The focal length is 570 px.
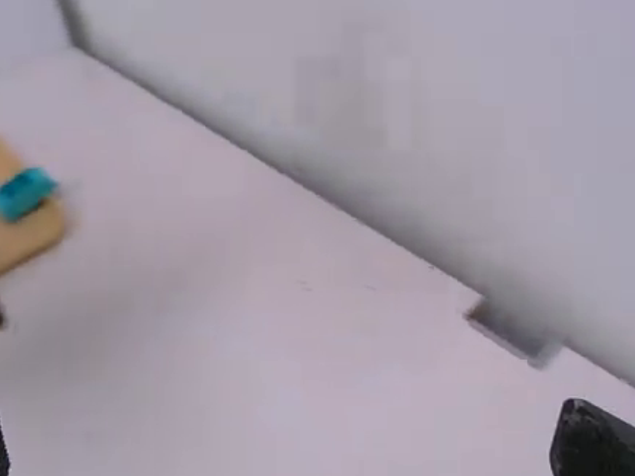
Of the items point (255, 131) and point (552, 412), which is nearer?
point (552, 412)

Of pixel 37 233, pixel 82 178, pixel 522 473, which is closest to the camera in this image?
pixel 522 473

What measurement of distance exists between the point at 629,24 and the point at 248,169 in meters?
0.375

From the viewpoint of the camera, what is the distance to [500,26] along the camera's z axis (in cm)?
35.6

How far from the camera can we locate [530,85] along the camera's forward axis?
36.2 centimetres

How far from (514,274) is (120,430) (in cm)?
31.2

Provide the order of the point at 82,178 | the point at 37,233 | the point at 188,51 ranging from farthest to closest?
the point at 188,51
the point at 82,178
the point at 37,233

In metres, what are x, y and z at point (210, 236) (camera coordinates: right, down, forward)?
(-0.099, -0.001, 0.521)

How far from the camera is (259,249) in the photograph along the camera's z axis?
50.7 cm

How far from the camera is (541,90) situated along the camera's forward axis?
0.359m

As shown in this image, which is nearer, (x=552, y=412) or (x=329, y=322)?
(x=552, y=412)

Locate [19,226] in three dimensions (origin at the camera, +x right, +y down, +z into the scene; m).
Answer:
(-0.290, -0.011, 0.533)

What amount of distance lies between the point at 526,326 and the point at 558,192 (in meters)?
0.112

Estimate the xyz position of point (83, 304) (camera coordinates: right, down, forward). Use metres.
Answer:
(-0.195, 0.056, 0.463)

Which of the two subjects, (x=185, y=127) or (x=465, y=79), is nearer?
(x=465, y=79)

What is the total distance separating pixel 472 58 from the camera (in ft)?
1.254

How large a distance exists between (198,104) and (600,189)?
0.469 meters

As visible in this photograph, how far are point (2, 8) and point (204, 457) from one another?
0.696 meters

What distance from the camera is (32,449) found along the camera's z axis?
0.372 meters

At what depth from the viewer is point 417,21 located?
39.8 cm

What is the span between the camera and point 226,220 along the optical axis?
21.10 inches

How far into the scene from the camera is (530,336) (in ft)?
1.431

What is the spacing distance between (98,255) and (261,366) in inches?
7.72
